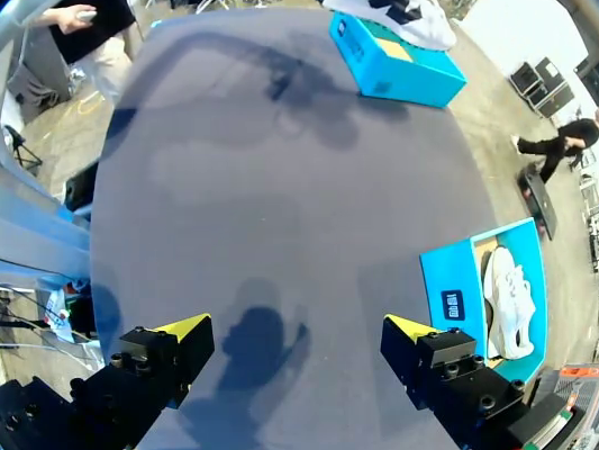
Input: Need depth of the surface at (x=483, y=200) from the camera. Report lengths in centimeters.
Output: 50.9
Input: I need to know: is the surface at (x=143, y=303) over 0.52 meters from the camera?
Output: no
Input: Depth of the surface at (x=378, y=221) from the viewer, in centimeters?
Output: 43.2
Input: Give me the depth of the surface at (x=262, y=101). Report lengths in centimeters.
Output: 47.0
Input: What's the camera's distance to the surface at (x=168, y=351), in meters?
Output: 0.065
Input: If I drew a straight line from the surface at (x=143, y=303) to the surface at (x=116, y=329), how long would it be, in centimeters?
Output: 8.5
